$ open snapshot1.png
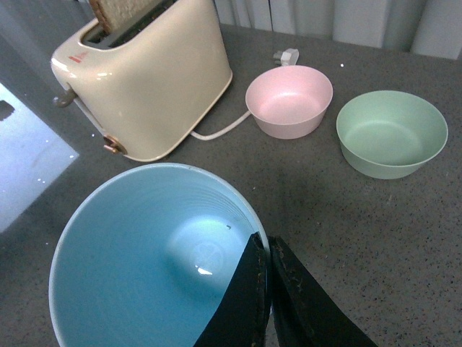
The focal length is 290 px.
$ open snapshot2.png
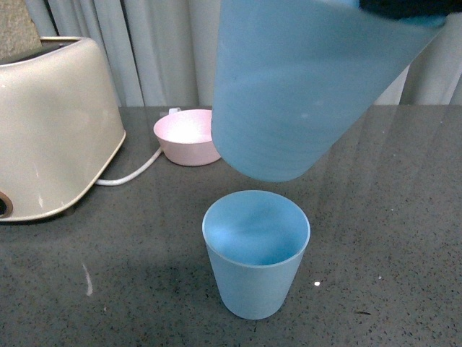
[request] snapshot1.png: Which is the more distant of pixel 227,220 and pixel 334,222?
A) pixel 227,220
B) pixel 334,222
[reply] B) pixel 334,222
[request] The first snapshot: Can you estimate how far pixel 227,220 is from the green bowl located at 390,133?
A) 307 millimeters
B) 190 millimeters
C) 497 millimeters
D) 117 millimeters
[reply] A) 307 millimeters
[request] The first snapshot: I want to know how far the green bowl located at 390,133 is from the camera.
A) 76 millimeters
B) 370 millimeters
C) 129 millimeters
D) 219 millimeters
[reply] B) 370 millimeters
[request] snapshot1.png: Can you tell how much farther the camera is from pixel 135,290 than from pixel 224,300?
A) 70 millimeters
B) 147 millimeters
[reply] A) 70 millimeters
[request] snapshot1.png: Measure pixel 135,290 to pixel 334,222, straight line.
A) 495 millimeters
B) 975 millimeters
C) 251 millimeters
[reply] C) 251 millimeters
